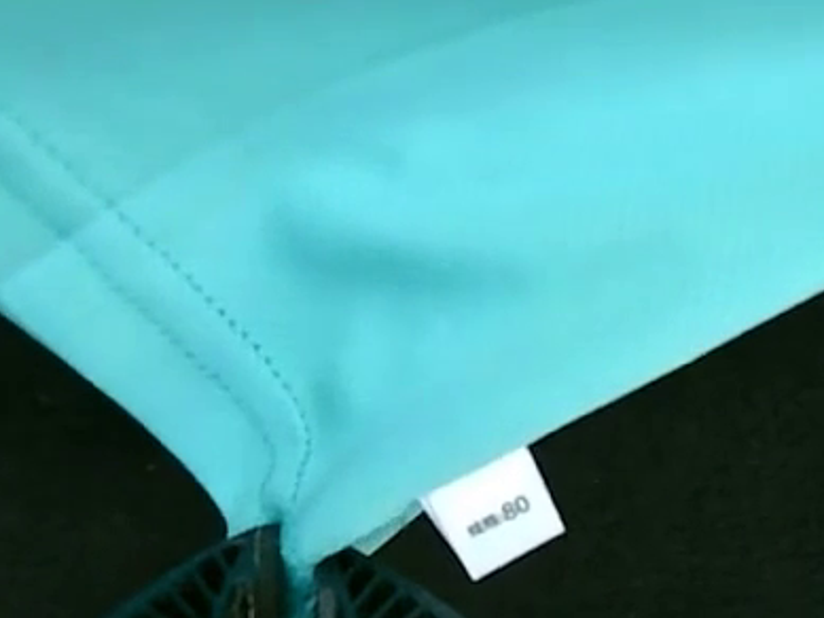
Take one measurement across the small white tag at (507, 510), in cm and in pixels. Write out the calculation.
Physical span ≈ 2.0 cm
Edge pixels: (447, 541), (547, 490)
Apparent span = √((547 − 447)² + (541 − 490)²) = 112 px
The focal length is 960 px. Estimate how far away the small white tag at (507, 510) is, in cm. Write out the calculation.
Depth = focal length × physical span ÷ apparent span = 960 × 2.0 ÷ 112 = 17.1 cm
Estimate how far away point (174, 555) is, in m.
0.168
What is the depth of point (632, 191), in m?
0.144
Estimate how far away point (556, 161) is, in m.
0.141
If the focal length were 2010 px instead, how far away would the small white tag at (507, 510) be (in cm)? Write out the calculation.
Depth = focal length × physical span ÷ apparent span = 2010 × 2.0 ÷ 112 = 35.9 cm
